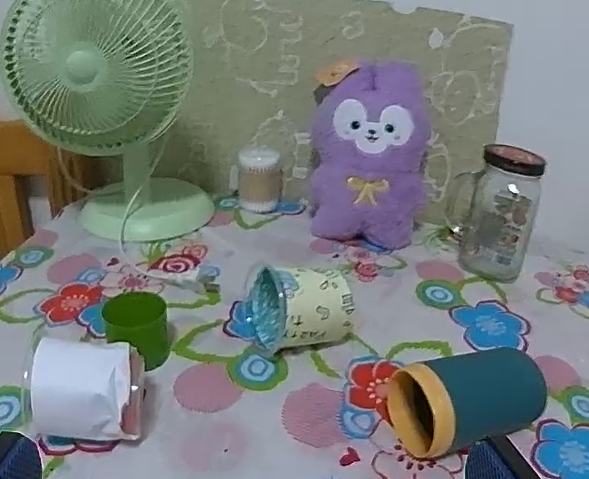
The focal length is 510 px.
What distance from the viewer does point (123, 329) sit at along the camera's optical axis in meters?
0.362

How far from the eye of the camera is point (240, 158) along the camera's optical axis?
65.5cm

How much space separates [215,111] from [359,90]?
203 millimetres

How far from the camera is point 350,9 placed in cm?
59.7

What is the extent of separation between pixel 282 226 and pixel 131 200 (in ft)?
0.619

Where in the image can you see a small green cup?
[135,325]

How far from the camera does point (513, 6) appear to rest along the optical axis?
1.832ft

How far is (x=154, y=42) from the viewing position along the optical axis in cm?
45.6

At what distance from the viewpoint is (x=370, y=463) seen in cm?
31.4

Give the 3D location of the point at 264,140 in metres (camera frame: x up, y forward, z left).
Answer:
(0.134, 0.686, 0.039)

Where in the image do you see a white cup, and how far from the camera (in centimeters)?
(81, 395), 27.9 centimeters

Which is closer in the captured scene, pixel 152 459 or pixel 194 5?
pixel 152 459

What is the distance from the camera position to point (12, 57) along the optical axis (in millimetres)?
466

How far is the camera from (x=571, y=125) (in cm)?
60.4

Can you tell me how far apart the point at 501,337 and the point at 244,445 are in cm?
27.1

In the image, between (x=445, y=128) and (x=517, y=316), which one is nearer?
(x=517, y=316)

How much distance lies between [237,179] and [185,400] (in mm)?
376

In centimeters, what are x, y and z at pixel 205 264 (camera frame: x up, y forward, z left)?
(-2.6, 54.2, 9.4)

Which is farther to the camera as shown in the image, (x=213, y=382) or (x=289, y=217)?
(x=289, y=217)
